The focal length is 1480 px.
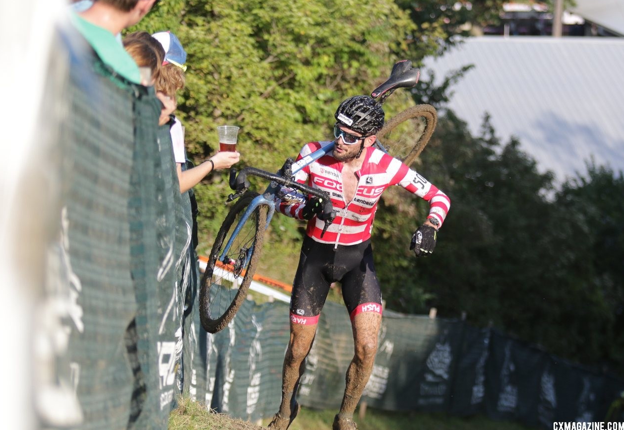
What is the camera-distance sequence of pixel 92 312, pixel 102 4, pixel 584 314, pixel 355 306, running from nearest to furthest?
pixel 92 312 < pixel 102 4 < pixel 355 306 < pixel 584 314

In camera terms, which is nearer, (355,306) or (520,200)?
(355,306)

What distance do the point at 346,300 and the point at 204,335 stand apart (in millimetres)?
2753

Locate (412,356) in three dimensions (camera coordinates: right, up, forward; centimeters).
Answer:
(182, -254, 2672)

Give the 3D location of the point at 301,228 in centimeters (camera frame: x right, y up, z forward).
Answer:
(-20, -25, 2841)

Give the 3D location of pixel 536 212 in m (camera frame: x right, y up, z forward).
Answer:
(7.09, 0.07, 46.75)

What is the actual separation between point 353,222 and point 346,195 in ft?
0.96

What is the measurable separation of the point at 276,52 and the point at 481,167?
23.9m

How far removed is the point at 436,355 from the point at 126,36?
20.4 metres

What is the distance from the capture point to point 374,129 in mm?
11562

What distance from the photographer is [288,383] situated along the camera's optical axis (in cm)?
1224

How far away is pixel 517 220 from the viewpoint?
4509 cm

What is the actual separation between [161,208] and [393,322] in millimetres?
19563

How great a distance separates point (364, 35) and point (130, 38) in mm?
18539

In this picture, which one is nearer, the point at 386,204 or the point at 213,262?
the point at 213,262

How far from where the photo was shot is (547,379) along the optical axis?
32.2 metres

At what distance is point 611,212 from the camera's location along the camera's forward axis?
176ft

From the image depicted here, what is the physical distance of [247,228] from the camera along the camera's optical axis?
1176cm

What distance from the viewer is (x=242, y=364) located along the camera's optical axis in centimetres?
1747

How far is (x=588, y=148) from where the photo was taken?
6425 centimetres

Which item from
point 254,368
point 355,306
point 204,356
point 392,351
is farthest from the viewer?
point 392,351

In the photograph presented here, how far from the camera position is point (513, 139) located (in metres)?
48.5

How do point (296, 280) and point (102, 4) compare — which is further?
point (296, 280)
